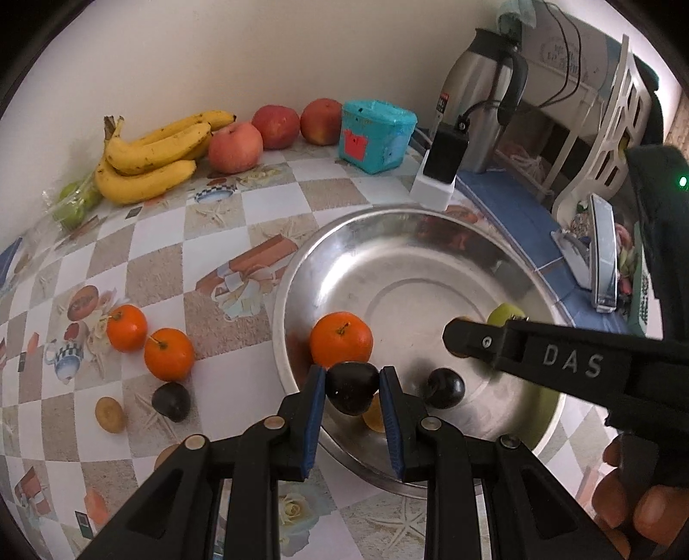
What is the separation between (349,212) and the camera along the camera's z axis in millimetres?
262

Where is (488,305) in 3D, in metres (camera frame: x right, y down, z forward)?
(0.129, 0.002, 0.220)

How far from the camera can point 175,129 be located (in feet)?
0.792

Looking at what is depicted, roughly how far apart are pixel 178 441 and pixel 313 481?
9.3 centimetres

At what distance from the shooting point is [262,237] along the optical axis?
228mm

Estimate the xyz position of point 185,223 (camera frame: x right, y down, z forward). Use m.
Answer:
(-0.170, -0.083, 0.227)

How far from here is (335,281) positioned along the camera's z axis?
0.207 m

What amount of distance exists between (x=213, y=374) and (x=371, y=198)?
0.787 feet

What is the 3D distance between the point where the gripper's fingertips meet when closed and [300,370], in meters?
0.032

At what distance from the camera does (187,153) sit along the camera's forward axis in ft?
0.818

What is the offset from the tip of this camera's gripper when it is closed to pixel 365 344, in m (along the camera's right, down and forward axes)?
(0.010, -0.010, 0.027)

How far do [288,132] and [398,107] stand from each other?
0.507 feet

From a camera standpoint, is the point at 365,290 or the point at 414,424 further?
the point at 365,290

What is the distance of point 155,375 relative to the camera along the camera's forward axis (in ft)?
0.440

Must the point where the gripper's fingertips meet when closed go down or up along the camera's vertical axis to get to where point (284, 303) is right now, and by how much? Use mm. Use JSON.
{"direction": "up", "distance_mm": 34}

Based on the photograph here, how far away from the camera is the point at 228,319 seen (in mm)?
183

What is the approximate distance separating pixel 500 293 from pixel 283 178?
270mm

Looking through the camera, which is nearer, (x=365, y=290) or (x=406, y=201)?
(x=365, y=290)

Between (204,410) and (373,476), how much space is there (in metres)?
0.114

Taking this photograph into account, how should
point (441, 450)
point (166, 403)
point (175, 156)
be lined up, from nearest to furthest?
point (441, 450) → point (166, 403) → point (175, 156)

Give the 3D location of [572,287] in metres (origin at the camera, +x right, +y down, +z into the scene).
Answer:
(0.301, -0.021, 0.263)

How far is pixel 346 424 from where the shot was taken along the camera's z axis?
0.479ft

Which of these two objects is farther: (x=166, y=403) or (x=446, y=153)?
(x=446, y=153)

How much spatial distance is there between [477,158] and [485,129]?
58 millimetres

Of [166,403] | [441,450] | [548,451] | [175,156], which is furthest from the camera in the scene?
[175,156]

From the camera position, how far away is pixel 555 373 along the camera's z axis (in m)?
0.054

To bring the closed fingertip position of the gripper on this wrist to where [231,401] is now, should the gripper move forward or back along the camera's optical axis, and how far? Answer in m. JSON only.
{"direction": "forward", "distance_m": 0.022}
